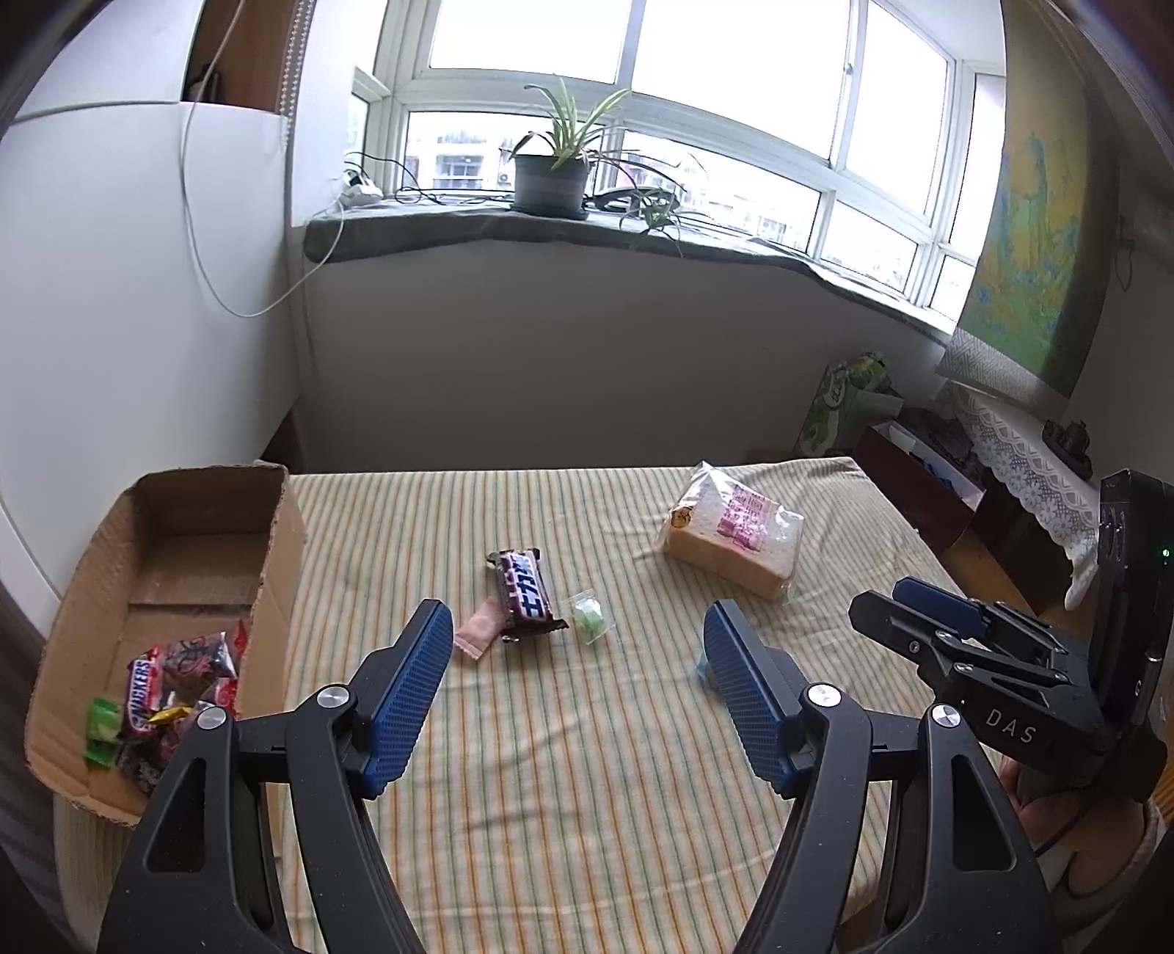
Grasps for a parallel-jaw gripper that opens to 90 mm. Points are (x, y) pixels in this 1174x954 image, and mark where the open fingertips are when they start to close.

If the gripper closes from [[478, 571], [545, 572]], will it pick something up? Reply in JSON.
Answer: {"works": true}

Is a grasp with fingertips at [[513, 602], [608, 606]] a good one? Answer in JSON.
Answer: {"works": false, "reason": "finger_hits_object"}

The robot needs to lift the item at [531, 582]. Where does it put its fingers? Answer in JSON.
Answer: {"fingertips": [[486, 600], [557, 593]]}

